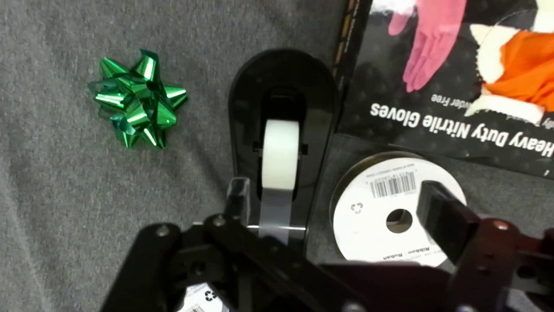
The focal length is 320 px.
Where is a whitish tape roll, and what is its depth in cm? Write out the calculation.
Position in the image: (281, 135)
Opposite edges: (261, 180), (294, 182)
Size in the image = √((294 − 261)² + (182 − 180)²) = 33 px
Physical size ≈ 2.0 cm
Distance = focal length × physical size ÷ size in the image = 320 × 2.0 ÷ 33 = 19.4 cm
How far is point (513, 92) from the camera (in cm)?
17.3
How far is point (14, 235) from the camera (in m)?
0.262
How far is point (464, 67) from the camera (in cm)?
17.2
